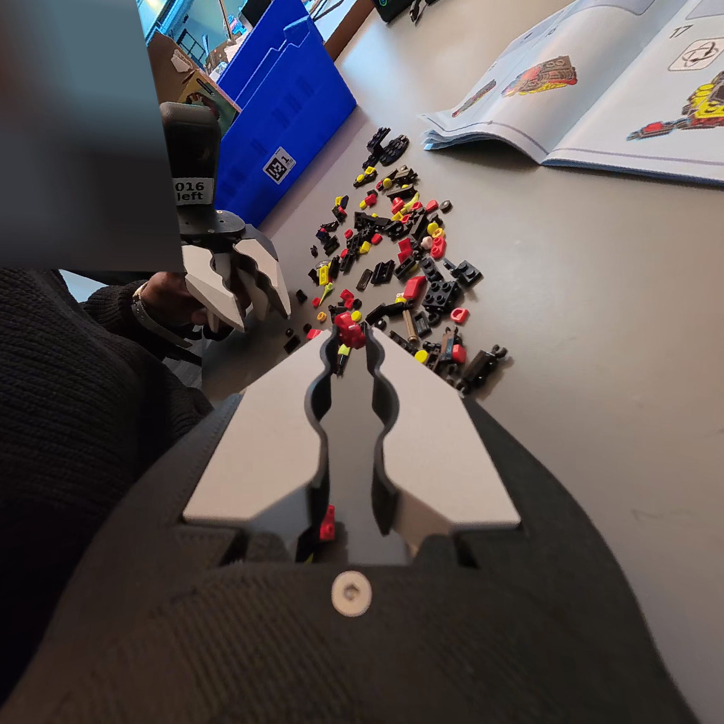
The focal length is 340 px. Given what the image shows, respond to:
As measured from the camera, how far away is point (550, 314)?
0.153 metres

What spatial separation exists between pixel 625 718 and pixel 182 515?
7.0 centimetres

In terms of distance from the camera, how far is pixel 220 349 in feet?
1.300

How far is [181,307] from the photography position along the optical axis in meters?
0.334

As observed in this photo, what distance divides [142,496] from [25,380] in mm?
173

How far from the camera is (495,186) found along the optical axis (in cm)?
21.2

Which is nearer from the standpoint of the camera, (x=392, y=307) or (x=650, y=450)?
(x=650, y=450)

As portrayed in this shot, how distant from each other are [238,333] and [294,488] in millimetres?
345

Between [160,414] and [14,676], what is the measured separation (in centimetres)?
16.4

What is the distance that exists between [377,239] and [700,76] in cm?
18.4

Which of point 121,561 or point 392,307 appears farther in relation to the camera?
point 392,307

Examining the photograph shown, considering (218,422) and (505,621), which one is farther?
(218,422)

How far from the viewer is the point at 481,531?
0.208 feet

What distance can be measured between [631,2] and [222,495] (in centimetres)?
29.9

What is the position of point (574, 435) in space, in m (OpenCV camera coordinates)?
(0.078, 0.027, 0.128)

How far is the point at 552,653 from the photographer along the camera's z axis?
4.5cm

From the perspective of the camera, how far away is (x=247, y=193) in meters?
0.482

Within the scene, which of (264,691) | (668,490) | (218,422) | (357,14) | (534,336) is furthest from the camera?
(357,14)

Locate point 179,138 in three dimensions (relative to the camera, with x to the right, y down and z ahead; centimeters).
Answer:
(-14.1, -17.1, 25.4)

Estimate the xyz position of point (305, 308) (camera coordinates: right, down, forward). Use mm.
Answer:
(-53, -49, 306)

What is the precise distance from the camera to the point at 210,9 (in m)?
3.927

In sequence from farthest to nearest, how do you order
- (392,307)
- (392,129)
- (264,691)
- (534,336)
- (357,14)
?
1. (357,14)
2. (392,129)
3. (392,307)
4. (534,336)
5. (264,691)

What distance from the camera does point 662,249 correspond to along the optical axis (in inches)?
5.35
